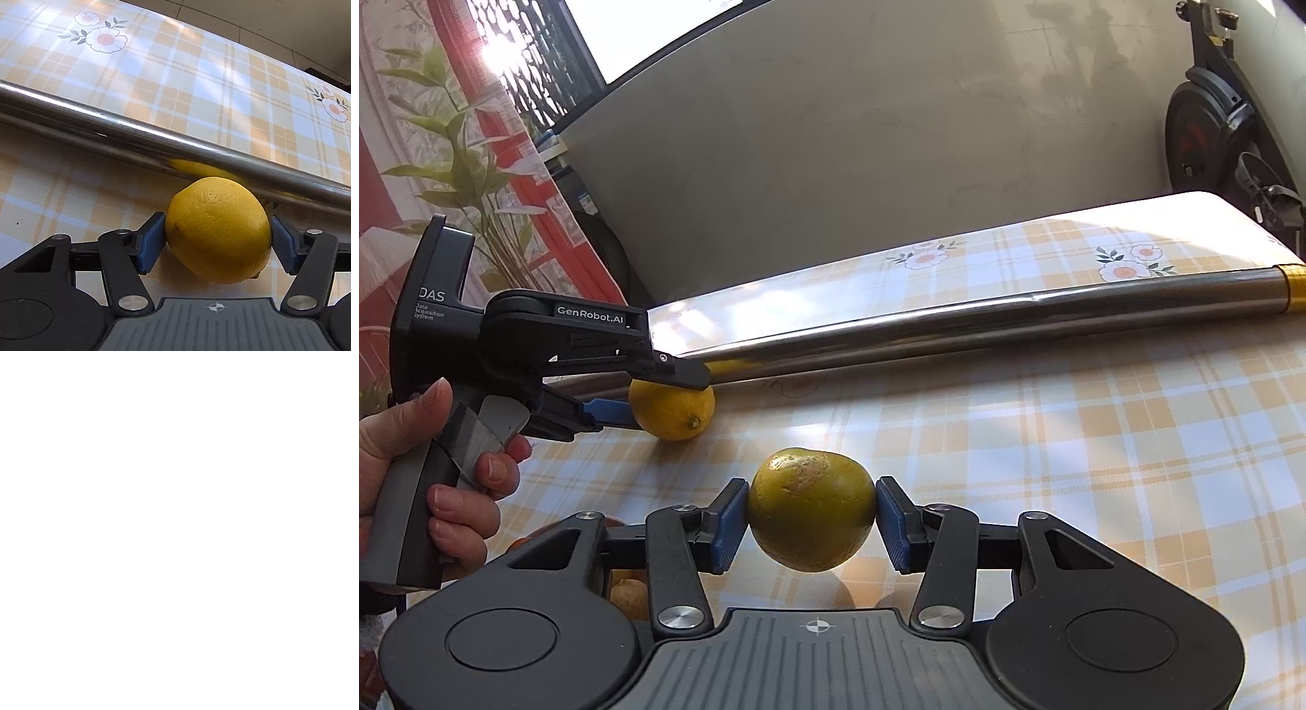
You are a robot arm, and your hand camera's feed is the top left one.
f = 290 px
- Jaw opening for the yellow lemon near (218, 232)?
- About 50mm.
